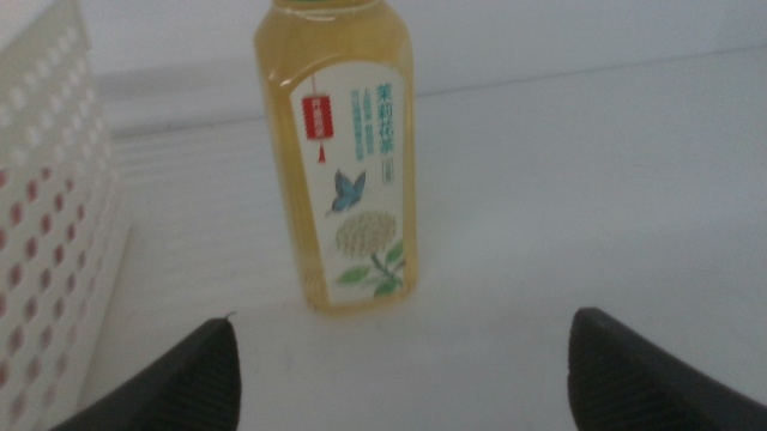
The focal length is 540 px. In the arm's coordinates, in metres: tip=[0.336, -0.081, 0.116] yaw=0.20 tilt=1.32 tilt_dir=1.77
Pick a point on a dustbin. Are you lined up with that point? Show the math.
Dustbin: at (48, 180)
Where the gripper would land if lowered vertically: below the image
Offset right in the image ≈ -0.151 m
Offset up in the image ≈ 0.129 m
Image right, in the arm's axes = (cos(yaw), sin(yaw)) = (cos(0.20), sin(0.20)) = (0.980, 0.199)
Image up, in the arm's axes = (-sin(yaw), cos(yaw)) = (-0.199, 0.980)
Move = offset right × image right + offset up × image up = -0.151 × (0.980, 0.199) + 0.129 × (-0.199, 0.980) = (-0.174, 0.096) m
Goal = tip + move = (0.336, -0.081) + (-0.174, 0.096) = (0.162, 0.015) m
Length of the move = √((-0.174)² + 0.096²) = 0.199 m
Lined up (within 0.02 m)? 0.199 ≥ 0.02, so no
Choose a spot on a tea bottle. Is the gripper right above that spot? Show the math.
Tea bottle: at (348, 168)
Where the gripper would land if lowered vertically: below the image
Offset right in the image ≈ -0.018 m
Offset up in the image ≈ 0.107 m
Image right, in the arm's axes = (cos(yaw), sin(yaw)) = (cos(0.20), sin(0.20)) = (0.980, 0.199)
Image up, in the arm's axes = (-sin(yaw), cos(yaw)) = (-0.199, 0.980)
Move = offset right × image right + offset up × image up = -0.018 × (0.980, 0.199) + 0.107 × (-0.199, 0.980) = (-0.039, 0.101) m
Goal = tip + move = (0.336, -0.081) + (-0.039, 0.101) = (0.297, 0.020) m
Length of the move = √((-0.039)² + 0.101²) = 0.108 m
Lined up (within 0.02 m)? 0.108 ≥ 0.02, so no
